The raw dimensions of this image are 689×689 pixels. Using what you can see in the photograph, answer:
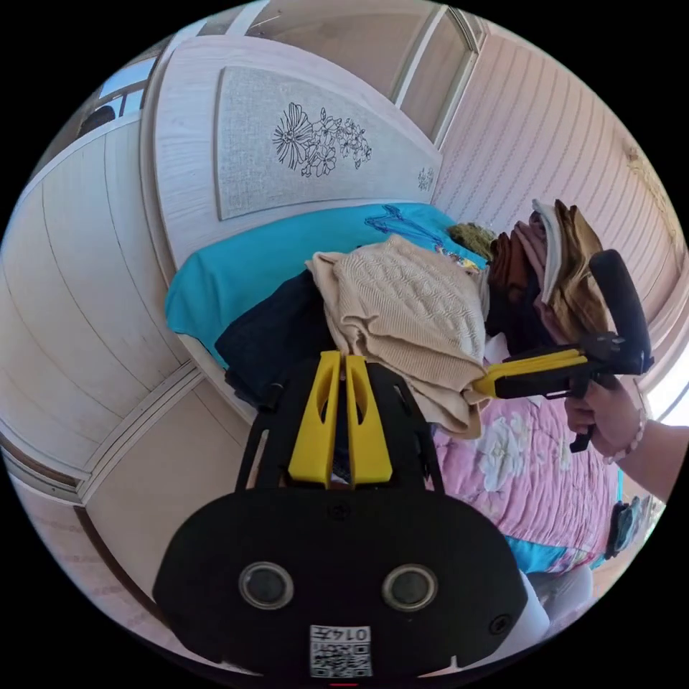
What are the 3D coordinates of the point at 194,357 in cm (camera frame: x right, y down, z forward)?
(-30.0, 1.0, 32.9)

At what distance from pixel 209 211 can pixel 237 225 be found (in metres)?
0.088

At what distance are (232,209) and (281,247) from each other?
0.528ft

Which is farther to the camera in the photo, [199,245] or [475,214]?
[475,214]

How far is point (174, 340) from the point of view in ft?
2.044

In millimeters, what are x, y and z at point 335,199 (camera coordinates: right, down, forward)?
(-44, -553, 614)

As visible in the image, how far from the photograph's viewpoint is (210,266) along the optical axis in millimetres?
331

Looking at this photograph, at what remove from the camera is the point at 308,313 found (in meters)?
0.267

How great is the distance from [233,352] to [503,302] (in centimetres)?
50.3

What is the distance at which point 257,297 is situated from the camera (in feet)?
1.128

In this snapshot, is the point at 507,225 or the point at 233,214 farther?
the point at 507,225

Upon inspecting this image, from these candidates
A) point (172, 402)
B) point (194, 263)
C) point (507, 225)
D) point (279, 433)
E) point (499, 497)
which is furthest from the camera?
point (507, 225)

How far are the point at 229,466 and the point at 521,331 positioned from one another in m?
1.047

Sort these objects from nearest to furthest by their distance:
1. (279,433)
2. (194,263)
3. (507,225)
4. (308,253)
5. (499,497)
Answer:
(279,433), (499,497), (194,263), (308,253), (507,225)

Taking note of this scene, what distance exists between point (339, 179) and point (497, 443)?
2.882ft

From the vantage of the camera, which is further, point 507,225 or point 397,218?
point 507,225

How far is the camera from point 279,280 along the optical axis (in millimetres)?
380

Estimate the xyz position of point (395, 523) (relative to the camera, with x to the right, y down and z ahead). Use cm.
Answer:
(1.3, 4.6, 4.2)

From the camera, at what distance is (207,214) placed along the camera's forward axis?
0.319 m

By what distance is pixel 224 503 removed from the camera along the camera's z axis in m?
0.044

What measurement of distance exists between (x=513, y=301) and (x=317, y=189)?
63.3 cm

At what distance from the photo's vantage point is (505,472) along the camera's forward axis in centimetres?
26.9

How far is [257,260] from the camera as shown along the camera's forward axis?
0.384 metres
